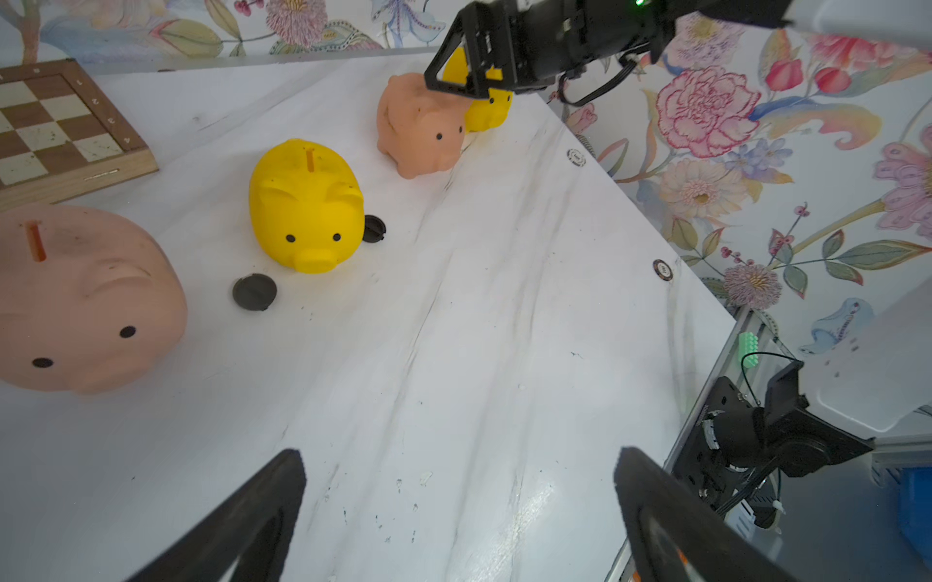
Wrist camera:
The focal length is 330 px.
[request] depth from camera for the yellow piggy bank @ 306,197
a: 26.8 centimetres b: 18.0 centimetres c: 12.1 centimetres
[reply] a
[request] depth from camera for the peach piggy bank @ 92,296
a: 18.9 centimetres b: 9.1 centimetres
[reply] a
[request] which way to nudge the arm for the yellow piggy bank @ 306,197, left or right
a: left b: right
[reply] a
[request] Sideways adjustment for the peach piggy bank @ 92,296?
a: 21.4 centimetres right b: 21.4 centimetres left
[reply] b
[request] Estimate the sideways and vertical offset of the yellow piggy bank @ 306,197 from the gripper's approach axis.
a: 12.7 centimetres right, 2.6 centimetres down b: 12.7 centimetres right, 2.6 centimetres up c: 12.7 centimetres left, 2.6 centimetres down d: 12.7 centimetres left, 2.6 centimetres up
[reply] d
